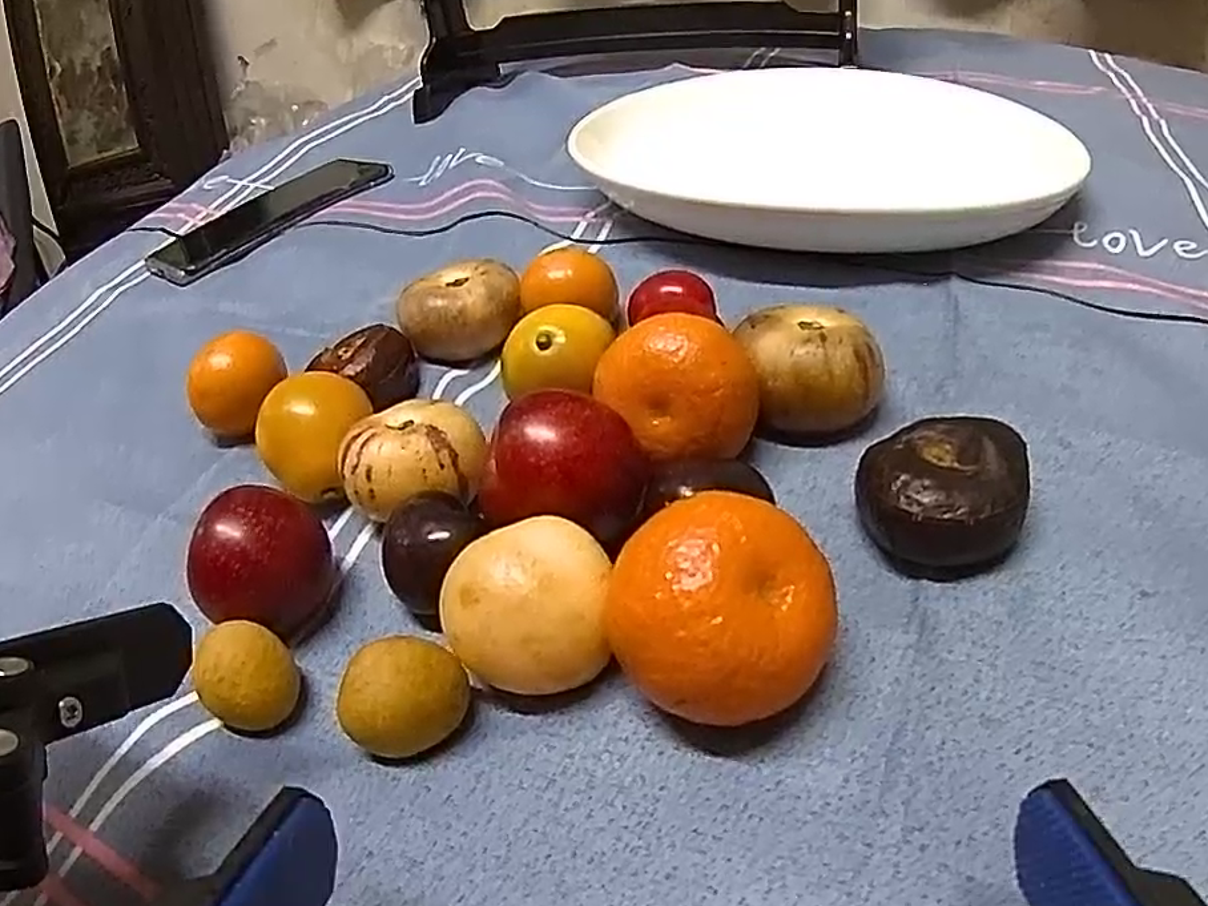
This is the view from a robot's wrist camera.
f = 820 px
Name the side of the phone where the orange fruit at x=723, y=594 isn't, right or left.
left
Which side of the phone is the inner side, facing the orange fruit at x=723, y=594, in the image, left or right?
right
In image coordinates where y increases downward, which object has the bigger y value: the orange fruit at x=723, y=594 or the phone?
the orange fruit
